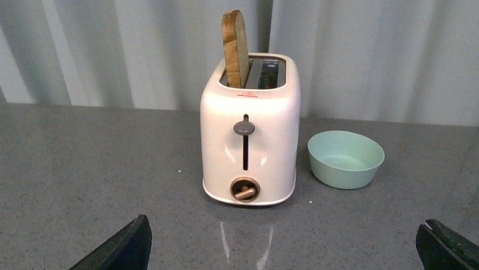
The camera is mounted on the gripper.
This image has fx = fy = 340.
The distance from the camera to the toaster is 38.7 cm.
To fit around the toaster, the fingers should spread 12.2 cm.
